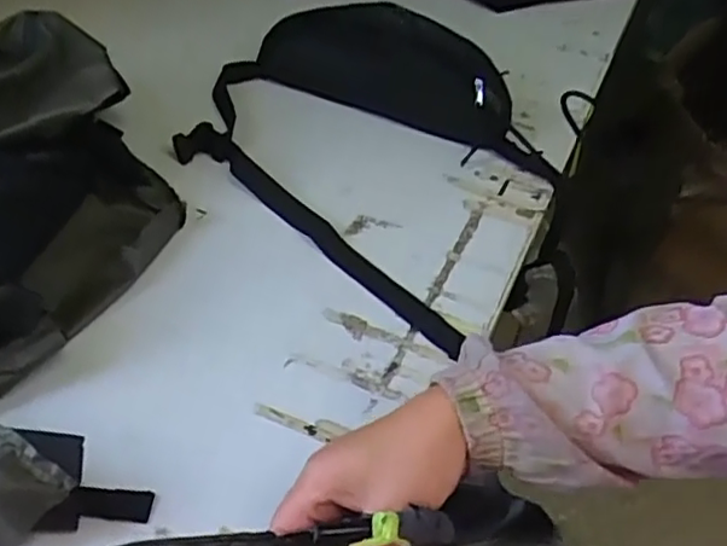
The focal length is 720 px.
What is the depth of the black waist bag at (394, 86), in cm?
71.4
